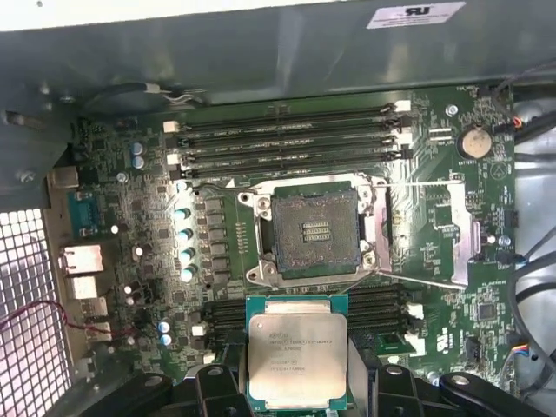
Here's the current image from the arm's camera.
Input: Give the depth of the cpu at column 298, row 353 relative to the camera. Use millimeters.
Output: about 145 millimeters
Input: Depth reading at the open socket at column 314, row 232? Use millimeters.
Output: about 241 millimeters
Input: Is point column 354, row 374 farther from the camera than point column 368, row 61, or is it the other way around?
Output: point column 368, row 61
Input: Compute the depth of point column 76, row 160 in camera coordinates. Use millimeters.
Output: about 231 millimeters
Input: Compute the depth of point column 126, row 82 in camera coordinates. Use millimeters.
Output: about 176 millimeters
Input: Compute the norm of the vector from point column 76, row 160 to the open socket at column 314, row 232. Use millimeters.
Output: about 170 millimeters
Input: What's the camera's distance to point column 239, row 312? Use millimeters.
Output: about 244 millimeters
Input: How far would I have to move to get from point column 359, row 49 to the cpu at column 298, row 353 in a straight line? Use millimeters.
Output: about 136 millimeters
